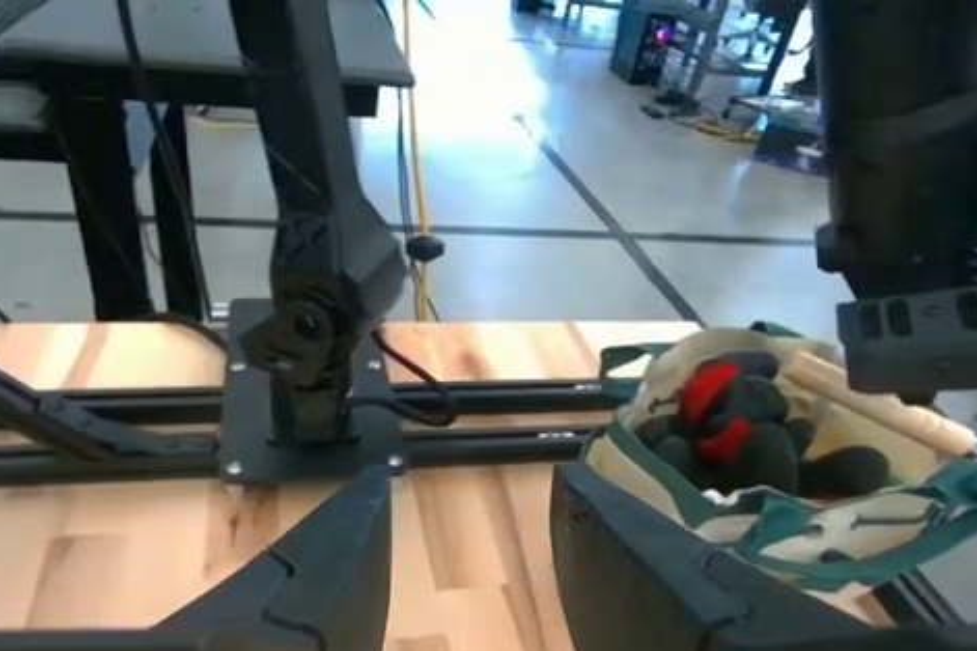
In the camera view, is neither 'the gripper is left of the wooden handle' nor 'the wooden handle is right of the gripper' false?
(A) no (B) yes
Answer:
B
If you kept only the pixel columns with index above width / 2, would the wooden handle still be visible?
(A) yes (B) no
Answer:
A
